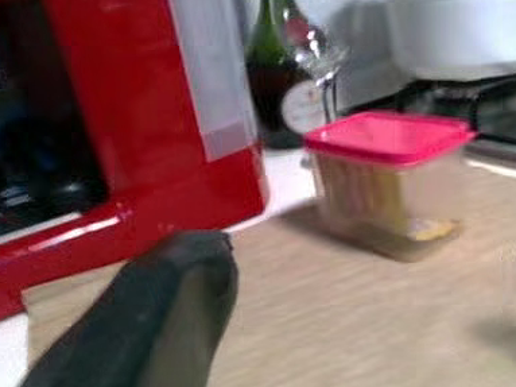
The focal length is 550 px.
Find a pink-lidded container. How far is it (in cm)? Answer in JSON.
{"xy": [388, 173], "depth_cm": 29.6}
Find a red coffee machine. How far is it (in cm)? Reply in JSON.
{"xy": [77, 128], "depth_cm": 36.5}
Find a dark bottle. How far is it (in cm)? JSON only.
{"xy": [286, 96], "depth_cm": 53.8}
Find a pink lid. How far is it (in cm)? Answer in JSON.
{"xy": [373, 136], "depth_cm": 32.3}
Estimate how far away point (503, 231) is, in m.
0.332
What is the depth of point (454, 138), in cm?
30.9
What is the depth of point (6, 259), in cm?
32.2
